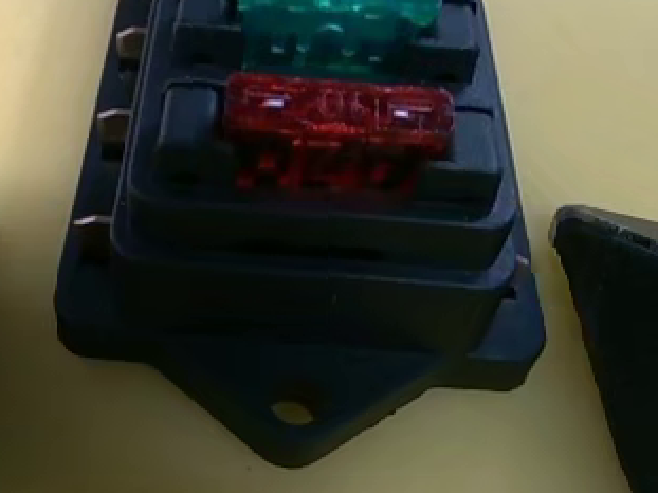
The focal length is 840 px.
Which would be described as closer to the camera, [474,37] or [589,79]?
[474,37]

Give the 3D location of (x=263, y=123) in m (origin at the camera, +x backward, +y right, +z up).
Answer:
(-0.075, -0.006, 0.011)

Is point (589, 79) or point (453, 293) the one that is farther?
point (589, 79)

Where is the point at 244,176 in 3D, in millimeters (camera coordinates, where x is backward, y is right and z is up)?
(-80, -8, 7)

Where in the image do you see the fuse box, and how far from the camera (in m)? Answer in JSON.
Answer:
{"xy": [309, 214], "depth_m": 0.079}

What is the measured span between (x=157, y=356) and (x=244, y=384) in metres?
0.010

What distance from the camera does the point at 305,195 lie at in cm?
8.0

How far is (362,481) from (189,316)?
0.027 m

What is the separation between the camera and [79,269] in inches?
3.45

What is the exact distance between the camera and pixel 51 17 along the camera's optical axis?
0.123 m

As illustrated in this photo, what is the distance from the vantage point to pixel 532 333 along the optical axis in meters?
0.095

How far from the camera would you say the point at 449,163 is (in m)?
0.081

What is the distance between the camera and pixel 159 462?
0.090 meters

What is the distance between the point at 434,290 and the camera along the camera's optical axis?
0.274 feet

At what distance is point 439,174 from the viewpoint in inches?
3.17

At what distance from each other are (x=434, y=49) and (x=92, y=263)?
0.144 ft

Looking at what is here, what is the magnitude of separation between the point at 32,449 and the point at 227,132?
41mm
